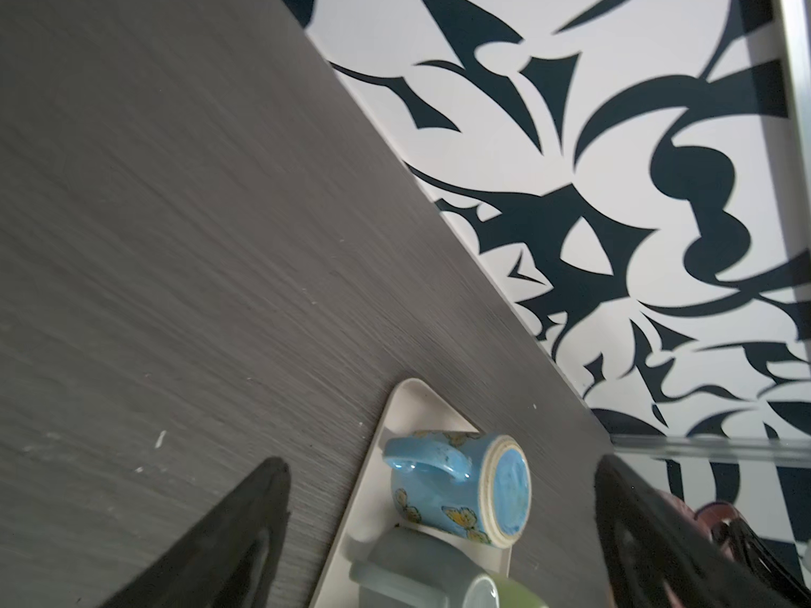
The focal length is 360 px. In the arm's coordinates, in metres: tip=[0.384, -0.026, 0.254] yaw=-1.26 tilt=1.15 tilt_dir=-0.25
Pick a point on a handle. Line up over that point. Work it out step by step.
Handle: pixel (409, 451)
Where the gripper would land: (164, 460)
Offset right in the picture ≈ 0.161 m
Offset up in the picture ≈ 0.003 m
Picture right, in the arm's axes = (cos(yaw), sin(yaw)) = (cos(-1.26), sin(-1.26)) = (0.306, -0.952)
Picture up, in the arm's axes = (-sin(yaw), cos(yaw)) = (0.952, 0.306)
Move = offset right × picture right + offset up × picture up = 0.161 × (0.306, -0.952) + 0.003 × (0.952, 0.306) = (0.052, -0.152) m
New position = tip + move = (0.384, -0.026) + (0.052, -0.152) = (0.436, -0.178) m
Length of the move = √(0.052² + (-0.152)²) = 0.161 m
Already lined up (within 0.02 m)? 0.161 ≥ 0.02, so no
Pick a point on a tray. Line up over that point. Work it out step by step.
Tray: pixel (416, 409)
Where the gripper would land: (164, 460)
Offset right in the picture ≈ 0.228 m
Offset up in the picture ≈ 0.042 m
Picture right, in the arm's axes = (cos(yaw), sin(yaw)) = (cos(-1.26), sin(-1.26)) = (0.306, -0.952)
Picture up, in the arm's axes = (-sin(yaw), cos(yaw)) = (0.952, 0.306)
Move = offset right × picture right + offset up × picture up = 0.228 × (0.306, -0.952) + 0.042 × (0.952, 0.306) = (0.110, -0.204) m
New position = tip + move = (0.384, -0.026) + (0.110, -0.204) = (0.494, -0.230) m
Length of the move = √(0.110² + (-0.204)²) = 0.232 m
Already lined up (within 0.02 m)? 0.232 ≥ 0.02, so no
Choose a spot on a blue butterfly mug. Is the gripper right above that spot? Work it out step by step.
Blue butterfly mug: pixel (459, 478)
Where the gripper would land: (164, 460)
Offset right in the picture ≈ 0.189 m
Offset up in the picture ≈ -0.017 m
Picture right, in the arm's axes = (cos(yaw), sin(yaw)) = (cos(-1.26), sin(-1.26)) = (0.306, -0.952)
Picture up, in the arm's axes = (-sin(yaw), cos(yaw)) = (0.952, 0.306)
Move = offset right × picture right + offset up × picture up = 0.189 × (0.306, -0.952) + (-0.017) × (0.952, 0.306) = (0.042, -0.185) m
New position = tip + move = (0.384, -0.026) + (0.042, -0.185) = (0.426, -0.211) m
Length of the move = √(0.042² + (-0.185)²) = 0.190 m
Lined up (within 0.02 m)? 0.190 ≥ 0.02, so no
